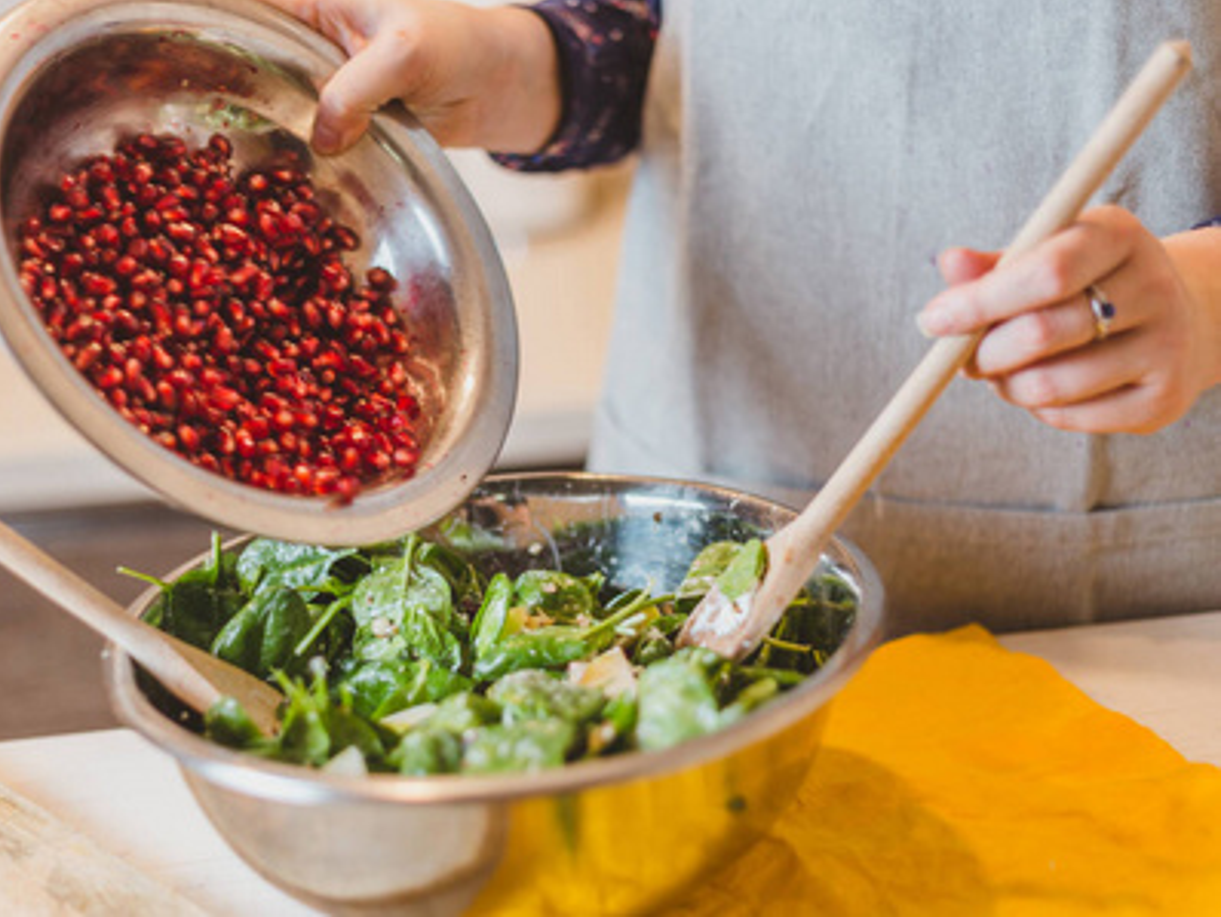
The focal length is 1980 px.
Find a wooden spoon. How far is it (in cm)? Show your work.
Position in the image: (921, 387)
Opposite edges: (719, 651), (1185, 44)
Span in the image = √((1185 − 719)² + (651 − 44)²) = 765 px
Physical span ≈ 29.4 cm
Distance = focal length × physical span ÷ span in the image = 1980 × 29.4 ÷ 765 = 76.1 cm
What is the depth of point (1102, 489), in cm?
100.3
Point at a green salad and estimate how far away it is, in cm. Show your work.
Position in the image: (477, 651)
Opposite edges: (145, 614), (826, 657)
Span in the image = √((826 − 145)² + (657 − 614)²) = 682 px
Physical span ≈ 27.2 cm
Distance = focal length × physical span ÷ span in the image = 1980 × 27.2 ÷ 682 = 79.0 cm
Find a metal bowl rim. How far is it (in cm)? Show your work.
Position in the image: (498, 786)
Opposite edges: (154, 743), (878, 639)
Span in the image = √((878 − 154)² + (743 − 639)²) = 731 px
Physical span ≈ 24.5 cm
Distance = focal length × physical span ÷ span in the image = 1980 × 24.5 ÷ 731 = 66.4 cm
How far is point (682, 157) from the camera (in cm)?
105.8
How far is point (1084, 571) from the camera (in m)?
1.011
